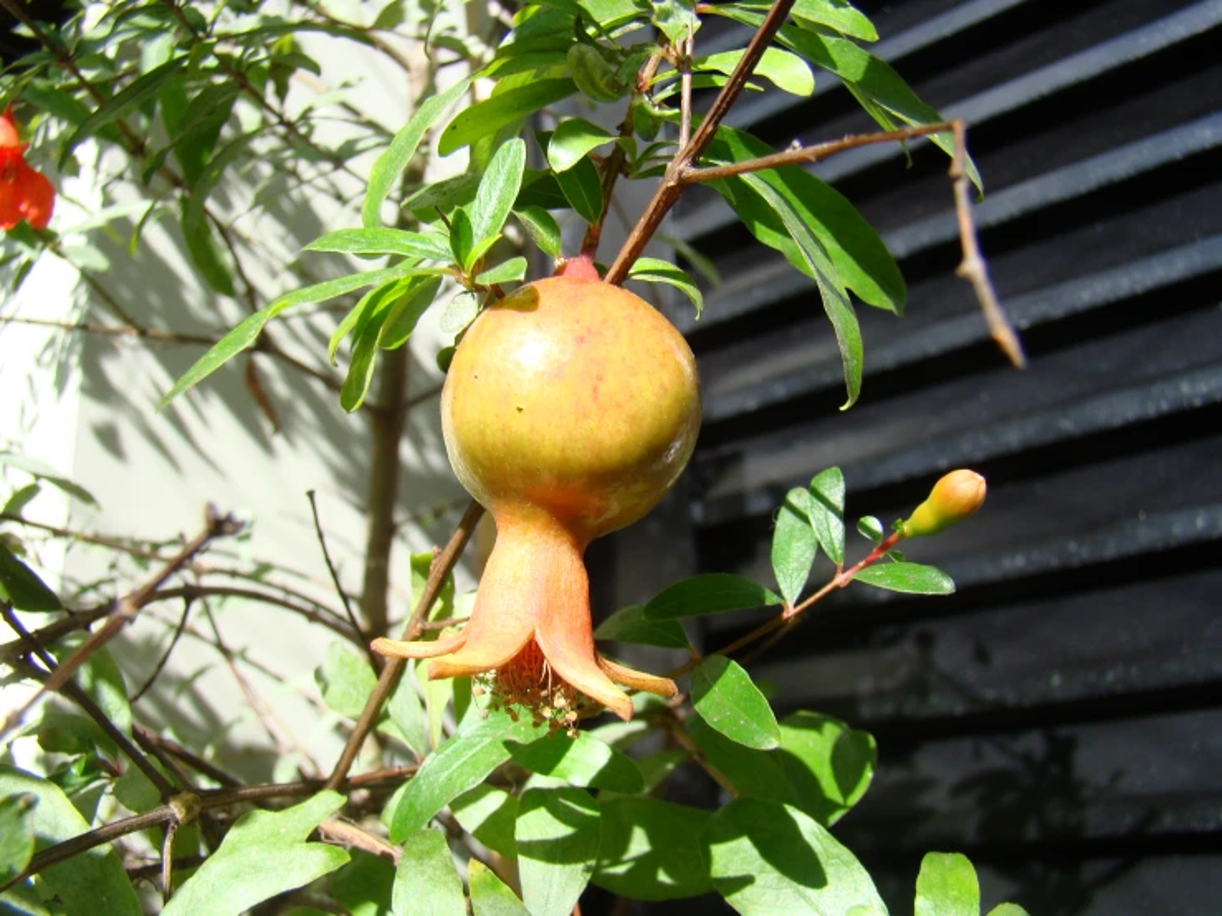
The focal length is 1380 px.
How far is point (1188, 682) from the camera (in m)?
0.358
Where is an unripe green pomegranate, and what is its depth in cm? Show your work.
Pixel: (558, 477)
Endpoints: (525, 705), (587, 271)
Size in pixels = sqrt((587 - 525)^2 + (705 - 271)^2) = 438 px
True size ≈ 7.2 cm
Distance from the camera = focal length * true size / size in pixels = 1380 * 7.2 / 438 = 22.7 cm
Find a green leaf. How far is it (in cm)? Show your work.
Pixel: (273, 311)
Endpoints: (157, 404), (409, 262)
Size in pixels = sqrt((409 - 157)^2 + (404 - 262)^2) = 289 px
True size ≈ 4.8 cm
Distance from the camera = focal length * true size / size in pixels = 1380 * 4.8 / 289 = 22.9 cm
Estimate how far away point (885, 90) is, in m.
0.260
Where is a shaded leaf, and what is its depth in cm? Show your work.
Pixel: (824, 283)
Endpoints: (758, 176), (860, 392)
Size in pixels = sqrt((860 - 758)^2 + (392 - 176)^2) = 239 px
True size ≈ 4.0 cm
Distance from the camera = focal length * true size / size in pixels = 1380 * 4.0 / 239 = 23.1 cm
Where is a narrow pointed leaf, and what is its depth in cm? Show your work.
Pixel: (404, 151)
Endpoints: (361, 220), (468, 76)
Size in pixels = sqrt((468 - 361)^2 + (220 - 76)^2) = 179 px
True size ≈ 3.3 cm
Distance from the camera = focal length * true size / size in pixels = 1380 * 3.3 / 179 = 25.4 cm
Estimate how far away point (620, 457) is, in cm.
22.3
